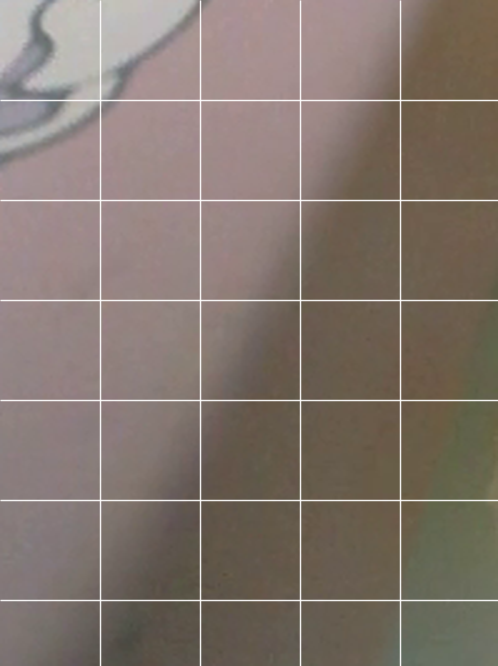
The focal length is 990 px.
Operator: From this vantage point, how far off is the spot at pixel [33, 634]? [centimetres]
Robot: 3.3cm
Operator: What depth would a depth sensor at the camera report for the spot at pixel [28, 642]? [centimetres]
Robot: 3.3cm
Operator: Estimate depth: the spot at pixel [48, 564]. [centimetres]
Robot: 3.4cm
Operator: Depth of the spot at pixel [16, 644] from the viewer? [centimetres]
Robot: 3.3cm
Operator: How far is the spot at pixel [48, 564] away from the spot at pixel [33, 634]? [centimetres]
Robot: 0.2cm
